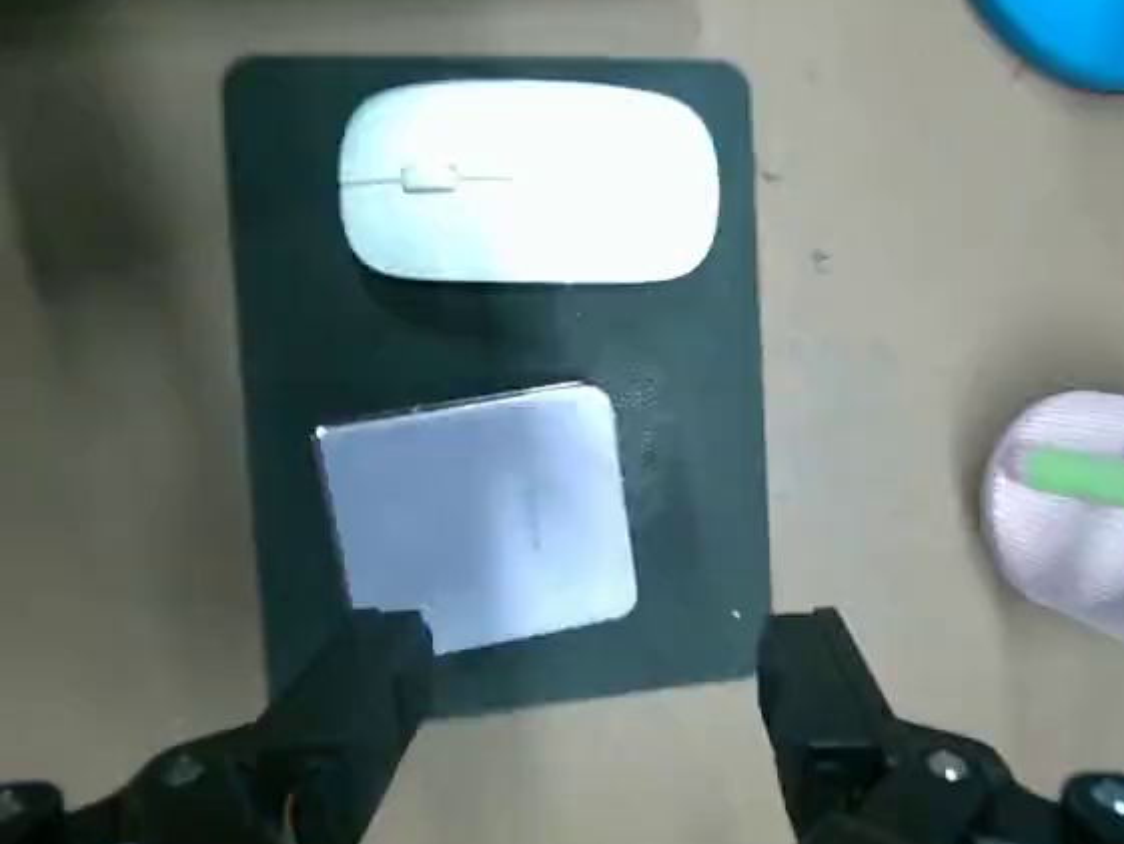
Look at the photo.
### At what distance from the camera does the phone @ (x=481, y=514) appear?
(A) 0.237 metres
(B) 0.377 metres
(A) 0.237 metres

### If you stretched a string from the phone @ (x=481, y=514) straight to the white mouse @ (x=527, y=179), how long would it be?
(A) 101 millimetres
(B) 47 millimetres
(A) 101 millimetres

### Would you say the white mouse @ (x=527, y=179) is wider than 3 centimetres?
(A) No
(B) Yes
(B) Yes

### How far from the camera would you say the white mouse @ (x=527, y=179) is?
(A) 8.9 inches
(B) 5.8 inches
(A) 8.9 inches

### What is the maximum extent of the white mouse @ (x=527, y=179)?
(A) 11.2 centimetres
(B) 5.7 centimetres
(A) 11.2 centimetres

